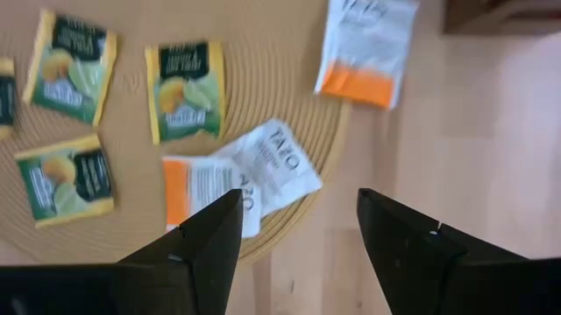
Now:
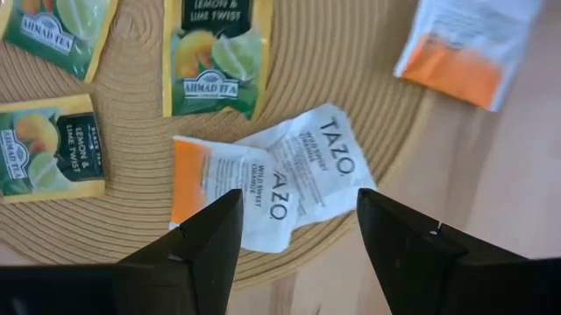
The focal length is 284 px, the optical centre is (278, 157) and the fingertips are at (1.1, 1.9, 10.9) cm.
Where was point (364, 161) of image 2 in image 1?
[307, 157]
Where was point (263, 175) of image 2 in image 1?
[232, 177]
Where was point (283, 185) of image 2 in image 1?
[248, 182]
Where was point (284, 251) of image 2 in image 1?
[257, 236]
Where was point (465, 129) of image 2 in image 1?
[378, 123]
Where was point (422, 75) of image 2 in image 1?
[336, 89]
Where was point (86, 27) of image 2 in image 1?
[91, 86]
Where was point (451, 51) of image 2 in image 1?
[353, 70]
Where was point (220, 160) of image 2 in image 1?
[198, 170]
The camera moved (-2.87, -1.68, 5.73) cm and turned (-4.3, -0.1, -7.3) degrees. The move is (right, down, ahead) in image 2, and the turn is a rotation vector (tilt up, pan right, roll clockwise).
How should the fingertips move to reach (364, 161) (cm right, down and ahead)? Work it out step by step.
Match in image 1: (307, 157)
Lens distortion: small
Without the rotation = (307, 157) rotated by (4.3, 0.1, 7.3) degrees = (309, 139)
Parallax in x = 309 - 364 = -55 px
Pixels from centre = 309 - 278 = 31 px
Depth = (focal length * move right - pixels from centre * move ahead) / parallax = (284 * (-2.87) - 31 * 5.73) / (-55) = (-815.08 - 177.63) / (-55) = -992.71 / (-55) = 18.0 cm
Right of the camera = (x - centre x) * depth / focal length = (364 - 278) * 18.0 / 284 = 5.5 cm
Down from the camera = (y - centre y) * depth / focal length = (161 - 157) * 18.0 / 284 = 0.3 cm
From the fingertips = (right, down, depth) - fingertips = (5.5, 0.3, 18.0) - (1.1, 1.9, 10.9) = (4.4, -1.6, 7.1) cm
Is that point where the fingertips would close? no
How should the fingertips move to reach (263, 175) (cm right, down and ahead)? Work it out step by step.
Match in image 1: (232, 177)
Lens distortion: small
Without the rotation = (232, 177) rotated by (4.3, 0.1, 7.3) degrees = (232, 150)
Parallax in x = 232 - 263 = -31 px
Pixels from centre = 232 - 278 = -46 px
Depth = (focal length * move right - pixels from centre * move ahead) / parallax = (284 * (-2.87) - (-46) * 5.73) / (-31) = (-815.08 - (-263.58)) / (-31) = -551.5 / (-31) = 17.8 cm
Right of the camera = (x - centre x) * depth / focal length = (263 - 278) * 17.8 / 284 = -0.9 cm
Down from the camera = (y - centre y) * depth / focal length = (175 - 157) * 17.8 / 284 = 1.1 cm
From the fingertips = (right, down, depth) - fingertips = (-0.9, 1.1, 17.8) - (1.1, 1.9, 10.9) = (-2.0, -0.8, 6.9) cm
Is that point where the fingertips would close? no
